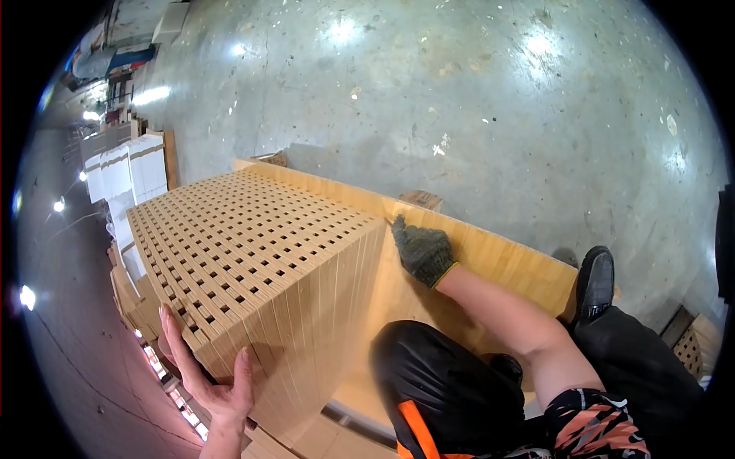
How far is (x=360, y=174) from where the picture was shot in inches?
24.65

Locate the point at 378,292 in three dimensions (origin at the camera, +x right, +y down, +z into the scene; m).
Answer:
(0.004, 0.118, 0.569)

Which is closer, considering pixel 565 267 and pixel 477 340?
pixel 565 267

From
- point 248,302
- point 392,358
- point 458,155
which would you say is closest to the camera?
point 248,302

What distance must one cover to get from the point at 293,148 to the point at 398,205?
1.499 ft

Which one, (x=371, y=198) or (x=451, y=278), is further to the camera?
(x=371, y=198)

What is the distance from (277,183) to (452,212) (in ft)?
1.489

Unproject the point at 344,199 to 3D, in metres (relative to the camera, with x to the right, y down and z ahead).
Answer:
(-0.072, -0.098, 0.511)

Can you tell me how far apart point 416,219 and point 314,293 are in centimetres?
23.8

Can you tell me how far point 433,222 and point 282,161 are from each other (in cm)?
55.2

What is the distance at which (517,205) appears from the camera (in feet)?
1.544

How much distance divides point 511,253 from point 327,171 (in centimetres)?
54.2

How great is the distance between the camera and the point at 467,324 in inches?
19.13

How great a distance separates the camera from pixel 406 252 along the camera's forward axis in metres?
0.389

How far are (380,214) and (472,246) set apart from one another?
0.640 ft

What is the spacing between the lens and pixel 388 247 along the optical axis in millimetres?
510

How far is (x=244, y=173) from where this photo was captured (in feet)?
1.979

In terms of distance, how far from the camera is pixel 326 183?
512mm

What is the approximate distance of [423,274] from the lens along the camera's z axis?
39.6 cm

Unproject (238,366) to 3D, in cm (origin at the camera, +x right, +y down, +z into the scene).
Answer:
(-14.8, 13.1, 19.5)

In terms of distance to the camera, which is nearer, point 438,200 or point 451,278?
point 451,278

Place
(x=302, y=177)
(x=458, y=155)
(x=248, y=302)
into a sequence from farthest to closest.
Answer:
(x=302, y=177)
(x=458, y=155)
(x=248, y=302)

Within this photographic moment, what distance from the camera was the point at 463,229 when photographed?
0.413 meters
